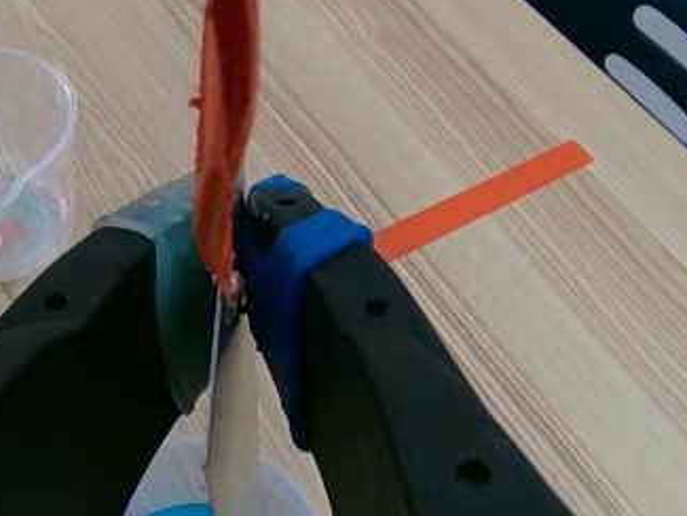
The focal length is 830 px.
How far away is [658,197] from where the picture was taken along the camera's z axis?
0.50 meters

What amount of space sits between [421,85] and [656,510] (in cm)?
27.9

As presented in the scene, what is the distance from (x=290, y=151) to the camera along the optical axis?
48.4cm

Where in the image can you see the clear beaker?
(7, 144)

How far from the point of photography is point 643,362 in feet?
1.44

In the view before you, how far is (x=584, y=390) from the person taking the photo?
42.5cm

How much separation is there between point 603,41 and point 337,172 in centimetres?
34.6

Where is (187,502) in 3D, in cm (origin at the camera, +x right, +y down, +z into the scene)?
(-6.9, 10.7, 37.0)

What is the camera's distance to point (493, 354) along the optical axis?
0.43 metres

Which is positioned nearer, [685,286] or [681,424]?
[681,424]

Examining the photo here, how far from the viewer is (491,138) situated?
1.672 feet

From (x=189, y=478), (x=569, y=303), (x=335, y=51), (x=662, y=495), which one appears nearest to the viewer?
(x=189, y=478)

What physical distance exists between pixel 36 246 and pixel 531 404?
25.8 cm

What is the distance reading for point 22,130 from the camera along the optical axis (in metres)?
0.47

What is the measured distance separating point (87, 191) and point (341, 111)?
16.0cm

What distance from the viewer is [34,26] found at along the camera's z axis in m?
0.51

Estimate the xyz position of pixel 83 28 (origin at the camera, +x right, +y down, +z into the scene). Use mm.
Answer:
(-167, -147, 516)
